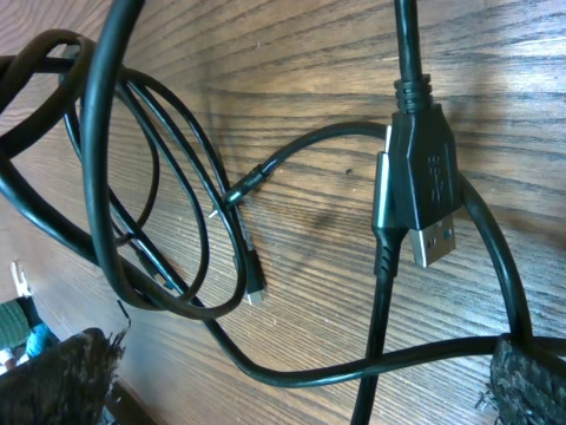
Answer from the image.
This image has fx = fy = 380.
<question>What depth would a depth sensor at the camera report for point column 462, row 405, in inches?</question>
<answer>Around 5.7 inches</answer>
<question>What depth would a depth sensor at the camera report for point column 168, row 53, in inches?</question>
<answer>Around 8.6 inches</answer>
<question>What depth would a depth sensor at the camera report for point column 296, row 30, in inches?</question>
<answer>Around 5.9 inches</answer>
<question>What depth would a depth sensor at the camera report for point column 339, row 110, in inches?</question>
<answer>Around 5.8 inches</answer>
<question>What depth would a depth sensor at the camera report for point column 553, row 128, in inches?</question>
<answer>Around 3.9 inches</answer>
